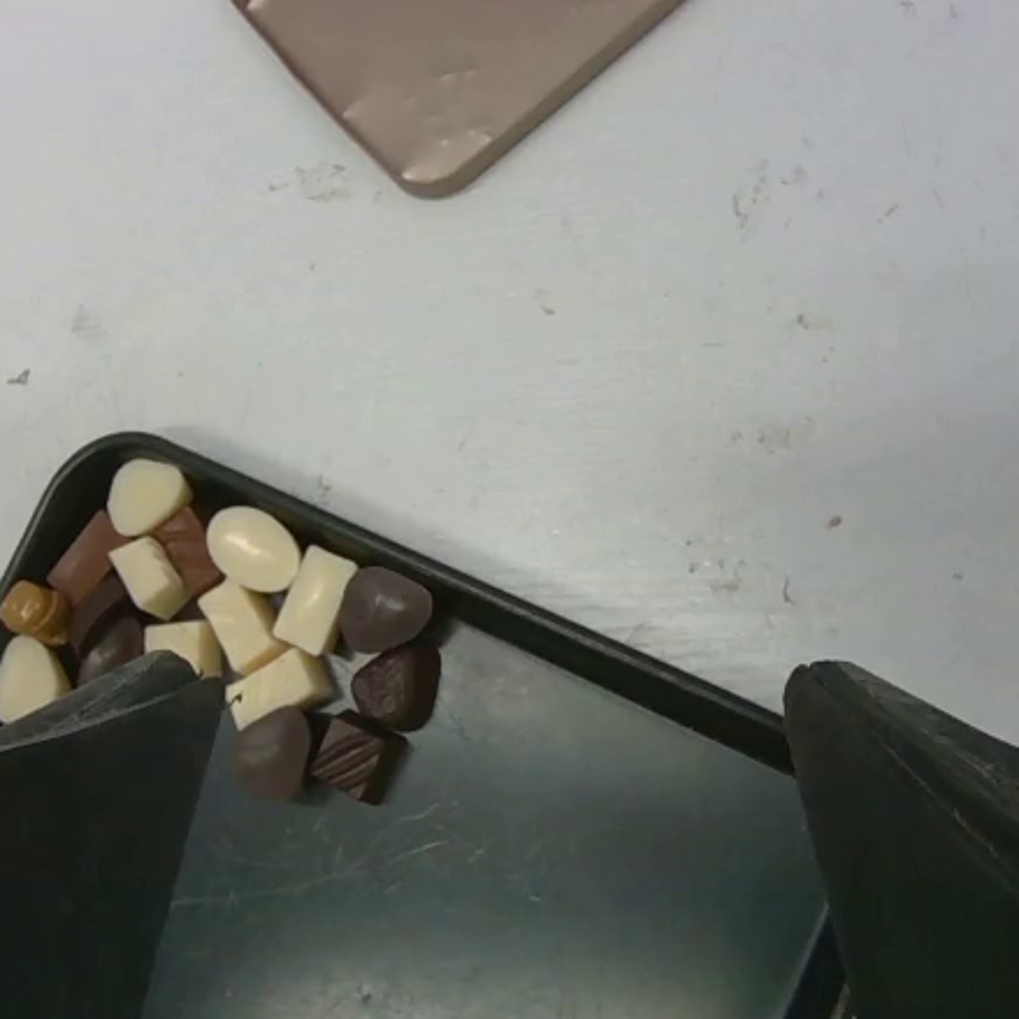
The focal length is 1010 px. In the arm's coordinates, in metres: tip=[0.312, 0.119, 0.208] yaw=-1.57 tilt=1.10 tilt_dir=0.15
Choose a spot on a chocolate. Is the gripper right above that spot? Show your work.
Chocolate: pixel (388, 604)
Where the gripper would land: (666, 727)
Error right in the image ≈ -0.095 m
Error up in the image ≈ 0.043 m
Image right, in the arm's axes = (cos(yaw), sin(yaw)) = (cos(-1.57), sin(-1.57)) = (0.001, -1.000)
Image up, in the arm's axes = (-sin(yaw), cos(yaw)) = (1.000, 0.001)
Move = error right × image right + error up × image up = -0.095 × (0.001, -1.000) + 0.043 × (1.000, 0.001) = (0.043, 0.095) m
Goal = tip + move = (0.312, 0.119) + (0.043, 0.095) = (0.355, 0.214) m
Distance to move = √(0.043² + 0.095²) = 0.104 m
Lined up (within 0.02 m)? 0.104 ≥ 0.02, so no
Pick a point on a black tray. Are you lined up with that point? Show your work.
Black tray: pixel (518, 941)
Where the gripper would land: (666, 727)
Error right in the image ≈ -0.052 m
Error up in the image ≈ -0.071 m
Image right, in the arm's axes = (cos(yaw), sin(yaw)) = (cos(-1.57), sin(-1.57)) = (0.001, -1.000)
Image up, in the arm's axes = (-sin(yaw), cos(yaw)) = (1.000, 0.001)
Move = error right × image right + error up × image up = -0.052 × (0.001, -1.000) + (-0.071) × (1.000, 0.001) = (-0.071, 0.052) m
Goal = tip + move = (0.312, 0.119) + (-0.071, 0.052) = (0.241, 0.171) m
Distance to move = √((-0.071)² + 0.052²) = 0.088 m
Lined up (within 0.02 m)? 0.088 ≥ 0.02, so no
